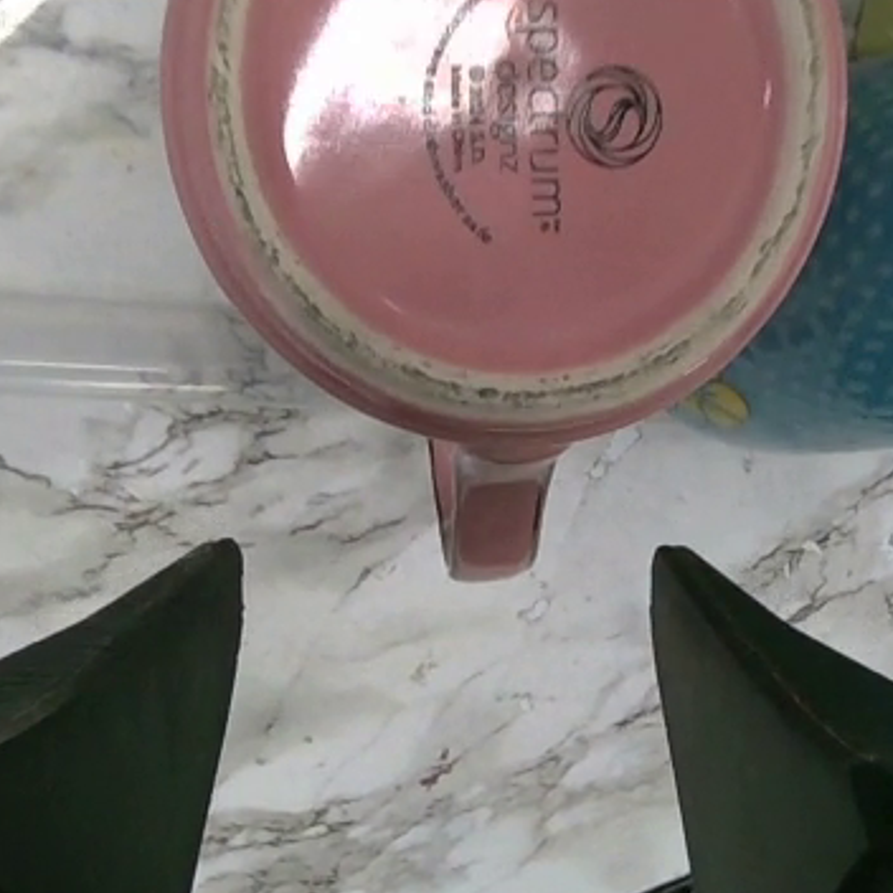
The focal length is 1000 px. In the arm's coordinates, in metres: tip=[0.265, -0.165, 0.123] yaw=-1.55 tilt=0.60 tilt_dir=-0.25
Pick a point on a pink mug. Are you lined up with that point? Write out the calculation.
Pink mug: at (501, 74)
Spot straight below the gripper: (386, 391)
Gap right in the picture: about 0.006 m
Gap up in the picture: about 0.069 m
Picture right, in the arm's axes = (cos(yaw), sin(yaw)) = (cos(-1.55), sin(-1.55)) = (0.021, -1.000)
Picture up, in the arm's axes = (-sin(yaw), cos(yaw)) = (1.000, 0.021)
Move = gap right * picture right + gap up * picture up = 0.006 * (0.021, -1.000) + 0.069 * (1.000, 0.021) = (0.069, -0.005) m
Target = tip + move = (0.265, -0.165) + (0.069, -0.005) = (0.334, -0.170) m
Length of the move = sqrt(0.069^2 + (-0.005)^2) = 0.069 m
Lined up (within 0.02 m)? 0.069 >= 0.02, so no
